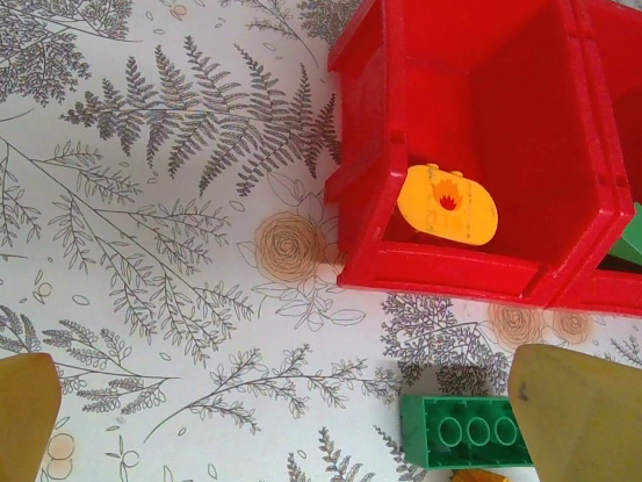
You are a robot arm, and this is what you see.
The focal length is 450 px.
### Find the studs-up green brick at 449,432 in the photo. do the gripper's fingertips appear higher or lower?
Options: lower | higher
higher

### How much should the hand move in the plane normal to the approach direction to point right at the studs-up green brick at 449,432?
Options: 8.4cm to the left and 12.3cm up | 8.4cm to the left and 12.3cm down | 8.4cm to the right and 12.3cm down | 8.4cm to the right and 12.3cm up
8.4cm to the right and 12.3cm down

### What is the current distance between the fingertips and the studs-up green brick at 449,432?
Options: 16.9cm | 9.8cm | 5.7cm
16.9cm

